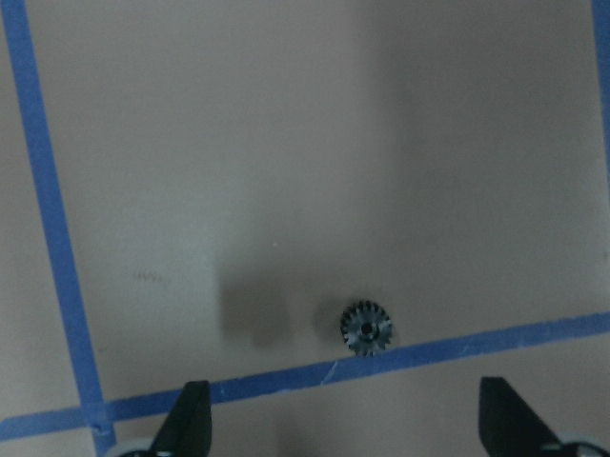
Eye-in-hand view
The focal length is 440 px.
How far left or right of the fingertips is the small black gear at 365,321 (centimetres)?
1.2 cm to the right.

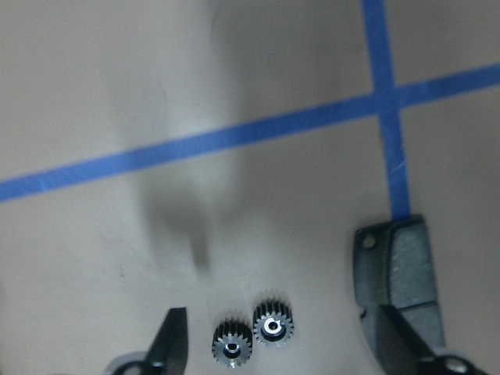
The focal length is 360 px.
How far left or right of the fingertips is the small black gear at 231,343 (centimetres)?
2.4 cm to the left.

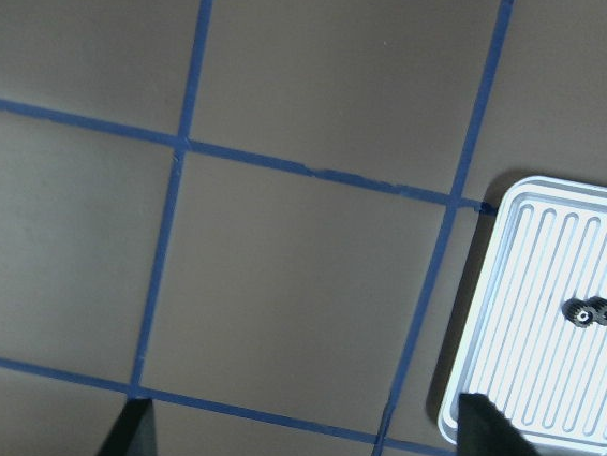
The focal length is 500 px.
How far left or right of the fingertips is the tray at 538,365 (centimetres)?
24.1 cm to the right.

